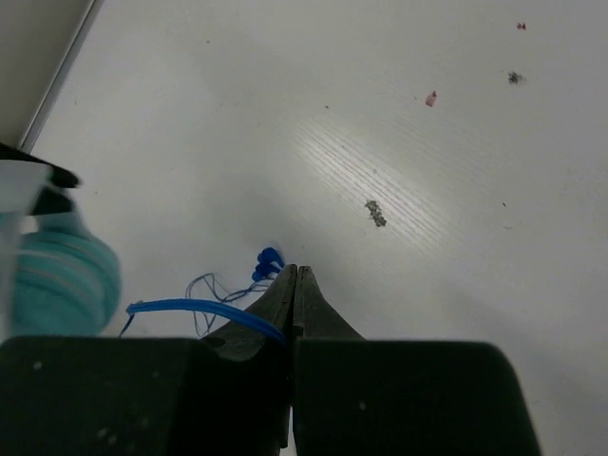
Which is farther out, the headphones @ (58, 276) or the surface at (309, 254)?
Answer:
The surface at (309, 254)
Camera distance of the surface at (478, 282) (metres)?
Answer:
0.321 m
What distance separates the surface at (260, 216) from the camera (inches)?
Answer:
16.5 in
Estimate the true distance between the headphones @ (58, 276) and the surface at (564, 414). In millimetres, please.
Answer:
368 mm
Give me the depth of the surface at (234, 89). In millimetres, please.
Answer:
447 mm
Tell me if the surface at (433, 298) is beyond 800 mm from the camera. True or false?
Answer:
False
